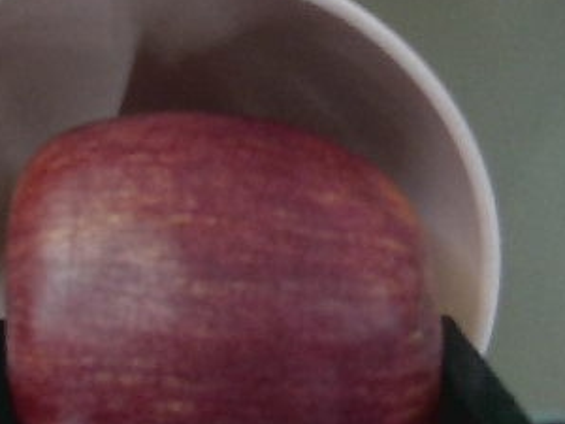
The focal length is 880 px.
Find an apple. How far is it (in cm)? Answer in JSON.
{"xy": [226, 351], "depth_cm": 12.5}
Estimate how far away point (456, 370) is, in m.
0.130
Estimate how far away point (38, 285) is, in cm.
13.1
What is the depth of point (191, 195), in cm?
13.3
